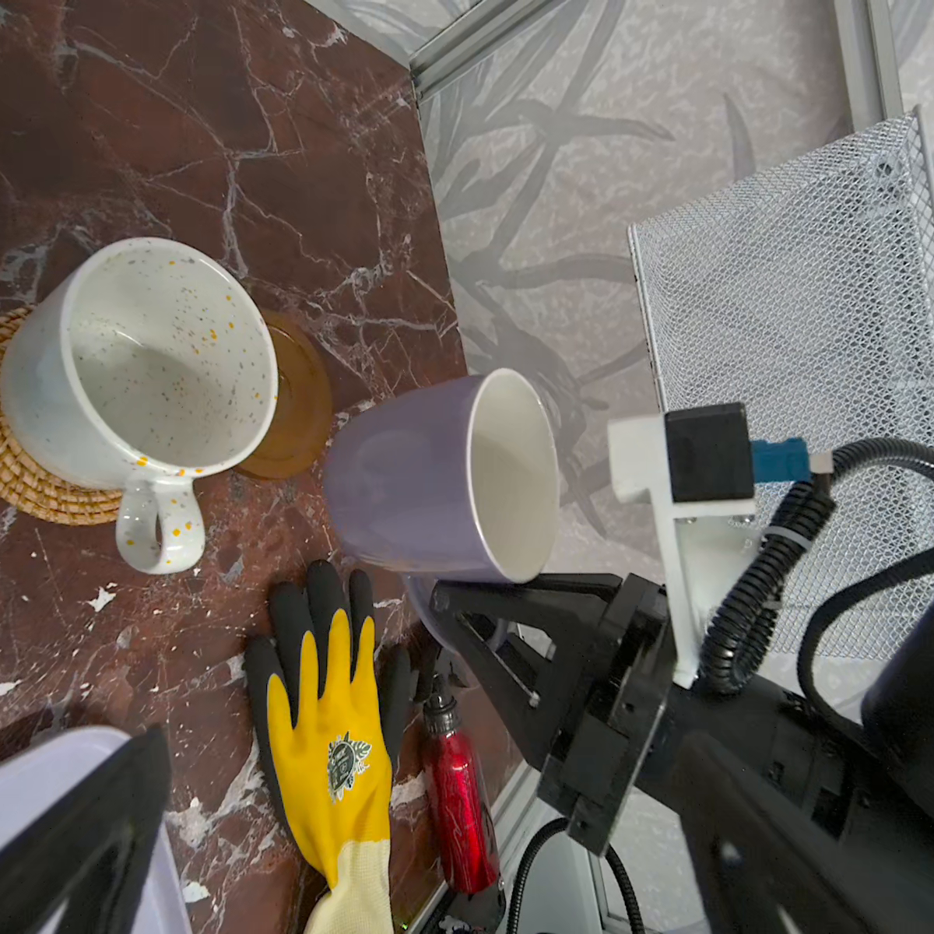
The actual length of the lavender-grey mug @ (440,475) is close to 115 mm.
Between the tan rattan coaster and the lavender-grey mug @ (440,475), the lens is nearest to the lavender-grey mug.
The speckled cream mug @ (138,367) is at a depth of 283 mm.
